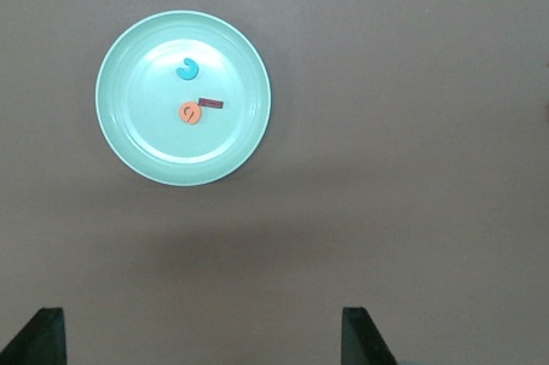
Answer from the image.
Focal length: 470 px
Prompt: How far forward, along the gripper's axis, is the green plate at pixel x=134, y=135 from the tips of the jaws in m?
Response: 0.384 m

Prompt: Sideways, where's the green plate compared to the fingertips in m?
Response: 0.106 m left

